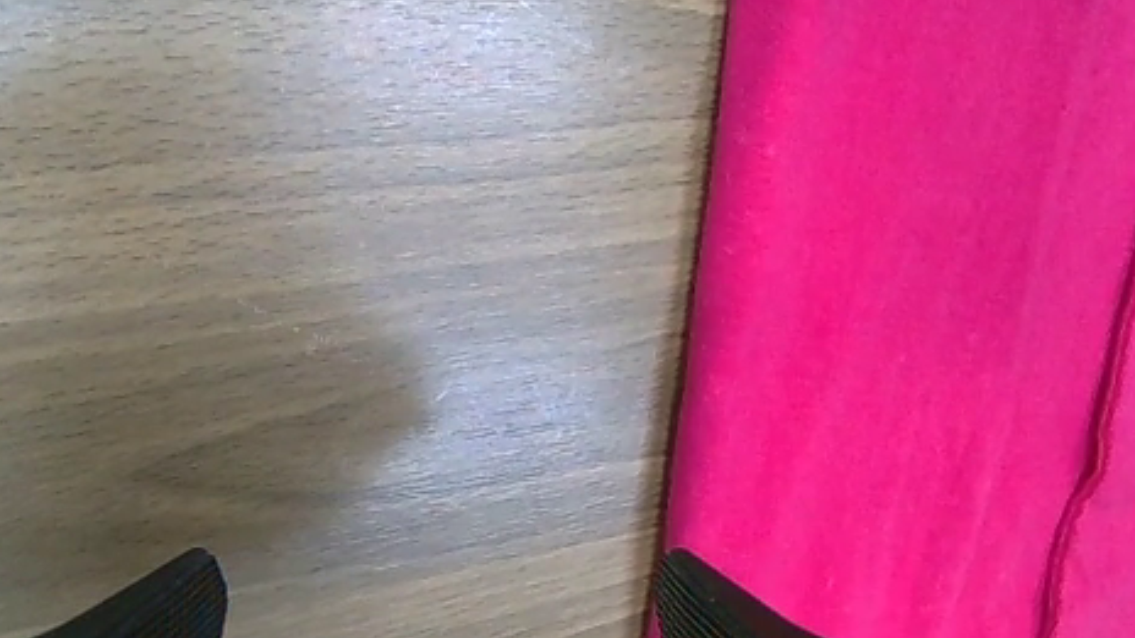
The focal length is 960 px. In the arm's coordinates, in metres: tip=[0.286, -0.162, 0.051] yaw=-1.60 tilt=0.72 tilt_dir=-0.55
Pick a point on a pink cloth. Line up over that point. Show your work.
Pink cloth: pixel (964, 438)
Where the gripper would land: (359, 482)
Gap right in the image ~ 0.165 m
Gap up in the image ~ -0.010 m (as if seen from straight overhead; perspective puts the point's pixel above the landing spot)
Image right, in the arm's axes = (cos(yaw), sin(yaw)) = (cos(-1.60), sin(-1.60)) = (-0.029, -1.000)
Image up, in the arm's axes = (-sin(yaw), cos(yaw)) = (1.000, -0.029)
Move = gap right * image right + gap up * image up = 0.165 * (-0.029, -1.000) + (-0.010) * (1.000, -0.029) = (-0.015, -0.165) m
Target = tip + move = (0.286, -0.162) + (-0.015, -0.165) = (0.271, -0.327) m
Length of the move = sqrt((-0.015)**2 + (-0.165)**2) = 0.166 m
Lined up before the move (within 0.02 m)? 0.166 >= 0.02, so no
